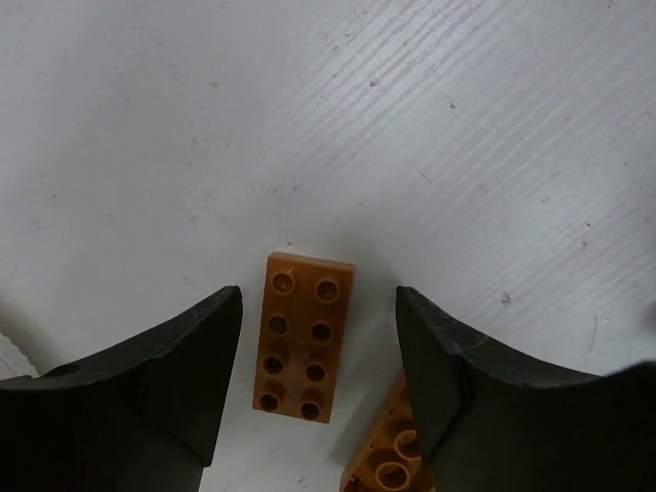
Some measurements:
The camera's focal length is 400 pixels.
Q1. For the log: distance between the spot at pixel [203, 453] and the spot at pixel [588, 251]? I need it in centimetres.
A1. 14.0

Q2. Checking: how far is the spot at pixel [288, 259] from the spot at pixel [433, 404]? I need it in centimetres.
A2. 7.2

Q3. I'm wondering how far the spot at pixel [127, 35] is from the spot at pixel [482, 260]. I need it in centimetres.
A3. 15.2

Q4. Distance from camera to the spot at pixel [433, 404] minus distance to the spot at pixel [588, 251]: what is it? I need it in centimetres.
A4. -4.6

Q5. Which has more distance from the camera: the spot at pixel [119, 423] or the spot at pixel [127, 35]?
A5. spot at pixel [127, 35]

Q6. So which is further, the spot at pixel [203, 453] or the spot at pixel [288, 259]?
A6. spot at pixel [288, 259]

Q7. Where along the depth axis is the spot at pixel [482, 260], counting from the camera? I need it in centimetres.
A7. 14.5

